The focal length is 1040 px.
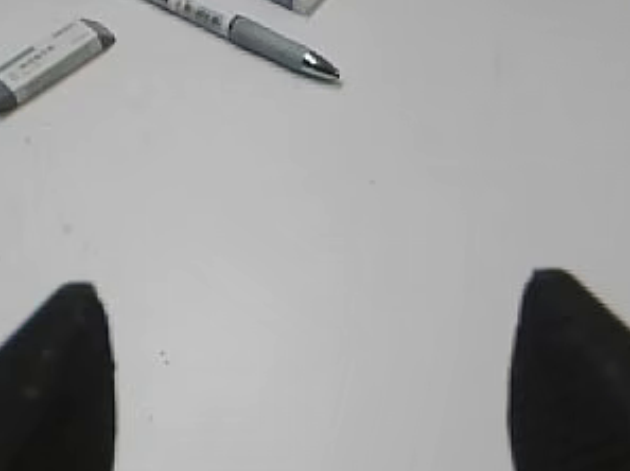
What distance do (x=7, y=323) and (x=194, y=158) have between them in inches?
3.77

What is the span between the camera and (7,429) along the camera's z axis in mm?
87

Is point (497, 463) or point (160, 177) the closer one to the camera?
point (497, 463)

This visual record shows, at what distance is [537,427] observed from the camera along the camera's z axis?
0.113m

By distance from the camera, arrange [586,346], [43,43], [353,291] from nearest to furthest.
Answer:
[586,346], [353,291], [43,43]

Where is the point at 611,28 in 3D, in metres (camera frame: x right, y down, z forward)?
(0.130, -0.091, 0.450)

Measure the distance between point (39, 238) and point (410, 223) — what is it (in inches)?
5.60

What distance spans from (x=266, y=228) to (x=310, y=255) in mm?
21

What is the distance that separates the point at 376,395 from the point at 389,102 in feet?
0.427

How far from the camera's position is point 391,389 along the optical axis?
0.363 metres

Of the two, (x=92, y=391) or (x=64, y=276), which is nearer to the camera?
(x=92, y=391)

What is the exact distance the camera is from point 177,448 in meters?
0.356

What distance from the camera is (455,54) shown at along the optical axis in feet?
1.461

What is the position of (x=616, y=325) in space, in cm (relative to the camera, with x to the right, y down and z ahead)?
(3.0, 0.9, 10.6)

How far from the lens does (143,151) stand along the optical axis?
0.422 metres

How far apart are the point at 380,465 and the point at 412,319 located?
55 mm

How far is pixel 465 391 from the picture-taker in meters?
0.362

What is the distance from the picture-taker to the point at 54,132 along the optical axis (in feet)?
1.410

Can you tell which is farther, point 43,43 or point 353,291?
point 43,43

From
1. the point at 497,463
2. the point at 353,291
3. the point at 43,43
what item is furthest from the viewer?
the point at 43,43

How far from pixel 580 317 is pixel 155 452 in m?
0.269

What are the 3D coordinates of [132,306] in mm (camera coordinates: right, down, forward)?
(-67, 26, 385)

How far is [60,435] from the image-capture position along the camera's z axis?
0.326 ft
